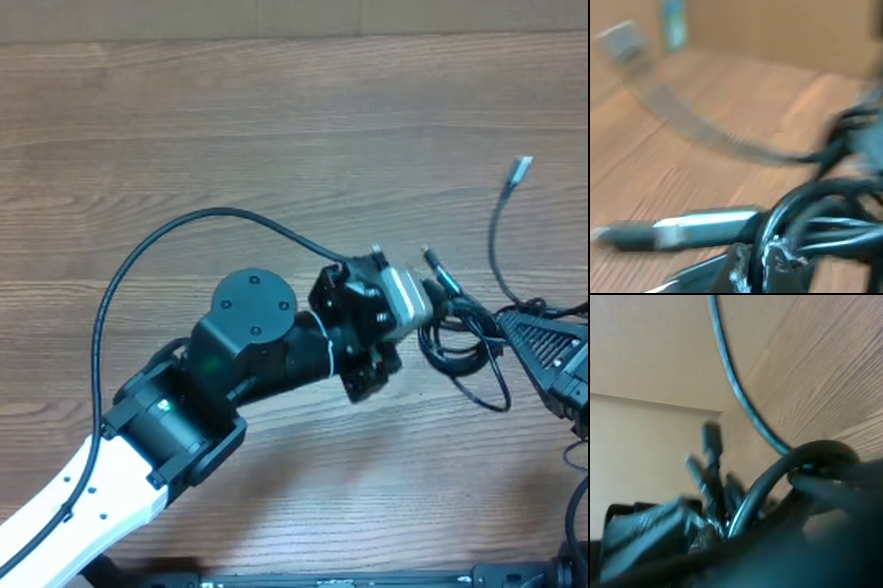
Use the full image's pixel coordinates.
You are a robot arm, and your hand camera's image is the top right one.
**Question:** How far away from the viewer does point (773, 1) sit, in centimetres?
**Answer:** Roughly 77.5 cm from the viewpoint.

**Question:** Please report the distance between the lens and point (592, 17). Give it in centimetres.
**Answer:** It's about 68.2 cm away.

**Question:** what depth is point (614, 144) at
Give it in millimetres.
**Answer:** Depth: 632 mm.

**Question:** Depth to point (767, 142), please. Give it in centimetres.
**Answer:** Roughly 62.4 cm.

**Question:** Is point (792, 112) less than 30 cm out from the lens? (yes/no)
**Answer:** no

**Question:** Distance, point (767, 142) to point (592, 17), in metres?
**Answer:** Roughly 0.409 m in a straight line.

